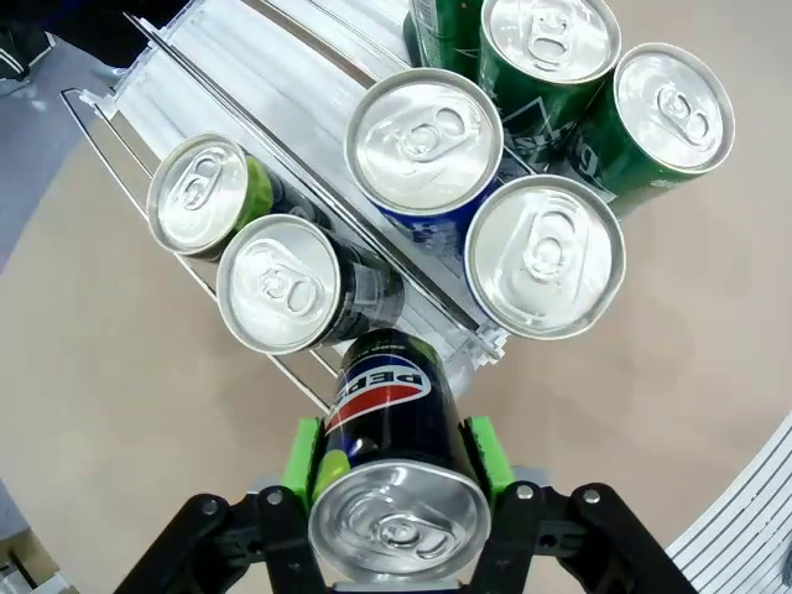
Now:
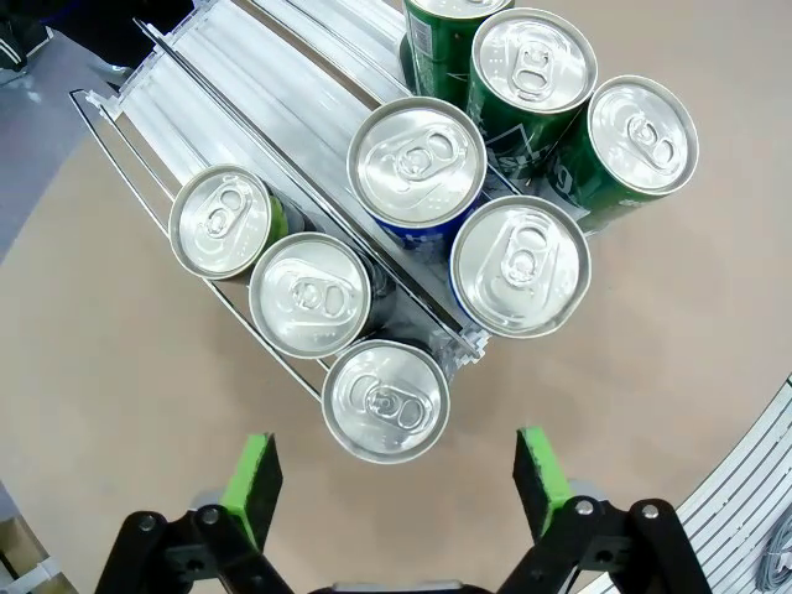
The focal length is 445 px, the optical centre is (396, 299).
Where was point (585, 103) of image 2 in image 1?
[610, 73]
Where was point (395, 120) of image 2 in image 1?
[397, 95]
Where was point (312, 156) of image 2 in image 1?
[314, 147]
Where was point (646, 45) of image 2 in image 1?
[662, 23]
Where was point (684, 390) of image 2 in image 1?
[714, 387]
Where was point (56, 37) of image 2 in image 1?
[57, 45]
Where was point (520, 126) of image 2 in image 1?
[538, 100]
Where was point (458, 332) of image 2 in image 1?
[474, 330]
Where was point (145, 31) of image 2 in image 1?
[138, 26]
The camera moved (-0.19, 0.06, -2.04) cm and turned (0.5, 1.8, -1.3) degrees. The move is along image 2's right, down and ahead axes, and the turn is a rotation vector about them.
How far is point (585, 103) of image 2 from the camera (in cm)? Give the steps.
Same point in image 1: (610, 73)
Lens distortion: too large to triangulate
Estimated depth: about 15.4 cm
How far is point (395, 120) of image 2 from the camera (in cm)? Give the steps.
Same point in image 1: (397, 95)
Lens distortion: too large to triangulate
Estimated depth: about 15.9 cm
